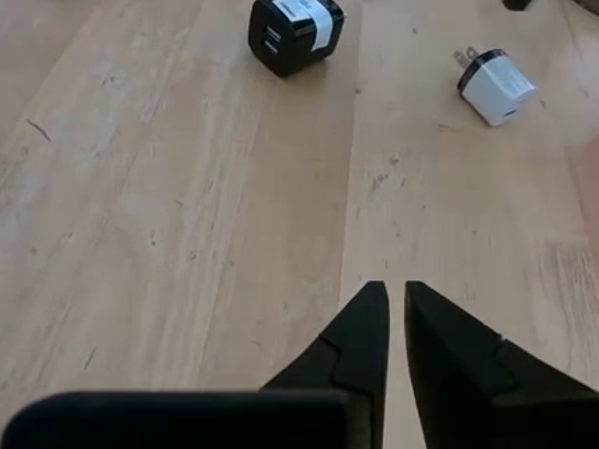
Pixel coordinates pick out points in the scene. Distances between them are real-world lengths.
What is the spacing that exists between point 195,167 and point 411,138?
0.116 metres

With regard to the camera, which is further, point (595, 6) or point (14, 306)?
point (595, 6)

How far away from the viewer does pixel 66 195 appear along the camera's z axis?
0.602ft

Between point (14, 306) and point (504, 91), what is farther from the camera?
point (504, 91)

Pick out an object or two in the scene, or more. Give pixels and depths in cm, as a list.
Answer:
- black cube [295, 30]: 22.3 cm

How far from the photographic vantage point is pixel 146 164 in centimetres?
19.8

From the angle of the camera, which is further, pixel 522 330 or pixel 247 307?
pixel 522 330

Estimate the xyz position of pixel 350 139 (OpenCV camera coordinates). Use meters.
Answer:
(0.027, -0.044, 0.233)

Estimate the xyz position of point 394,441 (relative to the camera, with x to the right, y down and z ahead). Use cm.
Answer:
(3.4, 7.7, 15.9)

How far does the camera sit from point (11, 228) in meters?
0.172

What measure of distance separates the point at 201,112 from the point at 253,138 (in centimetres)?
2.7

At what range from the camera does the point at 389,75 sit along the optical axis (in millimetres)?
269

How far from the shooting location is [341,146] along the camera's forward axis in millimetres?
229

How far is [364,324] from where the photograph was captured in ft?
0.256

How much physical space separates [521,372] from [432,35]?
294mm

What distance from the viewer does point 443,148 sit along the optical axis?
0.246m

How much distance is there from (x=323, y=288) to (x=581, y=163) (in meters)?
0.197

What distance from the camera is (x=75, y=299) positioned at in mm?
164
